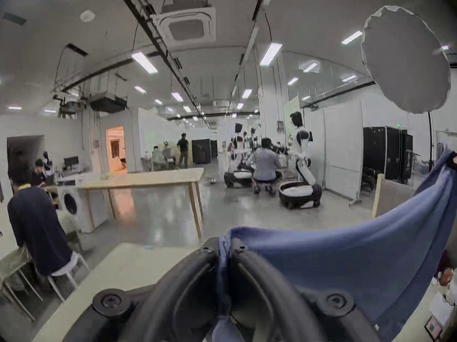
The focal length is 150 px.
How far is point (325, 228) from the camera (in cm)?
161.3
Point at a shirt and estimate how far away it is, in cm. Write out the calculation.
Location: (265, 158)
Edges: (265, 148), (267, 180)
Span in the image = √((267 - 265)² + (180 - 148)²) = 32 px
Real span ≈ 61.7 cm
Depth = focal length · real span / span in the image = 150 · 61.7 / 32 = 289.2 cm
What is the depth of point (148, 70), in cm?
339.2
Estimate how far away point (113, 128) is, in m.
5.79
